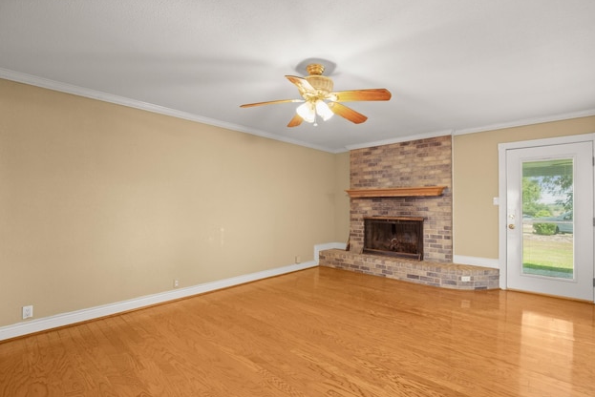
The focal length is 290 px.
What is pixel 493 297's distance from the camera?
398 centimetres

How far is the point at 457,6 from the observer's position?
177 cm

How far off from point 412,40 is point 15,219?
12.6 feet

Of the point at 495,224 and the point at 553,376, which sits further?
the point at 495,224

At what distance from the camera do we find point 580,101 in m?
3.41

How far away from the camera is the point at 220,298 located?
389 centimetres

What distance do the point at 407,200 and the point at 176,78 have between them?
4.24 meters

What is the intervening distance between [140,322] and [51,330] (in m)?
0.80

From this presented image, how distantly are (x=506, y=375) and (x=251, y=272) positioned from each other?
347 centimetres

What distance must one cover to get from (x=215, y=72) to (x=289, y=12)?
1111 millimetres

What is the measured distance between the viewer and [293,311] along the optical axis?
341cm

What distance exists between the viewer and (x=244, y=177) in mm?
4651

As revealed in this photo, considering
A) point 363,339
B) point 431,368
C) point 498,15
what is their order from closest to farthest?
point 498,15, point 431,368, point 363,339

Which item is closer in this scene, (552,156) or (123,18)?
(123,18)

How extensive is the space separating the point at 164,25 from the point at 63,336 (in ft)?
9.72

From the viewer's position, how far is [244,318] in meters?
3.20

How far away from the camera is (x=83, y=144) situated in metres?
3.11

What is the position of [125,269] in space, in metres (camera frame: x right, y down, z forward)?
(-2.03, 0.84, 3.37)

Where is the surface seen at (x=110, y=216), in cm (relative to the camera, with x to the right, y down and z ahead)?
(-214, 20, 327)

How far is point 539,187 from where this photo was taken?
13.5 ft

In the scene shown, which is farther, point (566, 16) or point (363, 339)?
point (363, 339)

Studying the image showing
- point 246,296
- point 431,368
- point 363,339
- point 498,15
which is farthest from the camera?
point 246,296

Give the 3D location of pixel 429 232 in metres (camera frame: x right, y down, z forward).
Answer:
(2.32, 0.60, 5.02)
